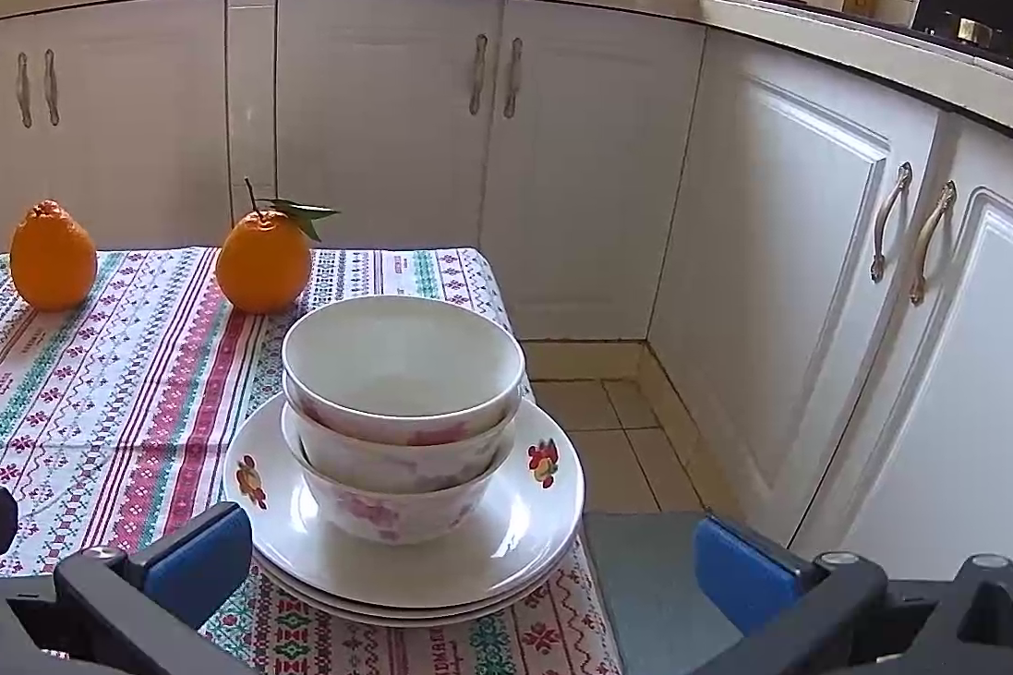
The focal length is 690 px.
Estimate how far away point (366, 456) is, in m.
0.277
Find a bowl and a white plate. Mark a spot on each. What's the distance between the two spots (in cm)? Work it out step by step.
Bowl: at (378, 368), depth ≈ 34.4 cm
White plate: at (526, 519), depth ≈ 34.9 cm
Gap across the image ≈ 10.8 cm
Depth gap = 34.9 - 34.4 = 0.5 cm
Distance = √(gap across the image² + depth gap²) = √(10.8² + 0.5²) = 10.8 cm
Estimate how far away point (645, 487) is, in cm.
121.9
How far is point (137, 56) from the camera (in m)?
1.017
